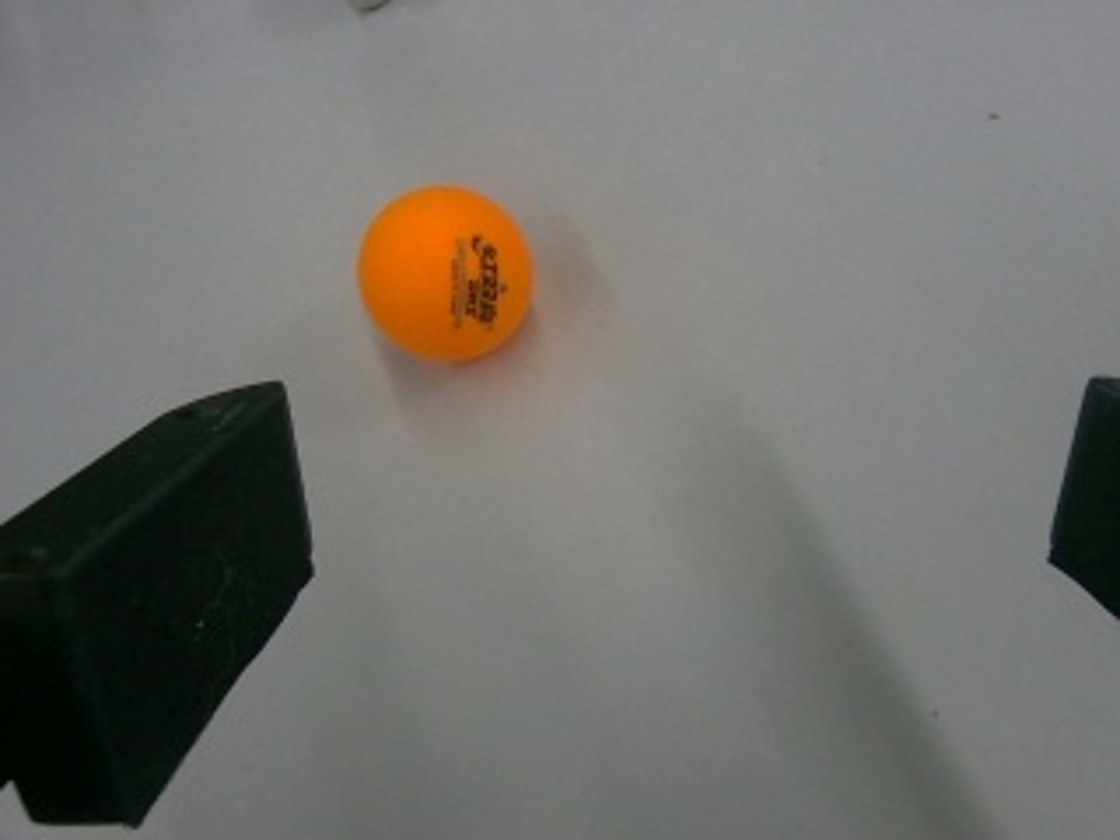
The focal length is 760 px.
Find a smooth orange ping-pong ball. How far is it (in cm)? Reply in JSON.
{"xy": [442, 253], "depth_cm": 16.0}
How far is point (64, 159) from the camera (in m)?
0.24
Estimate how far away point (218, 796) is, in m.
0.16
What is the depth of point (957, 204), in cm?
19.0
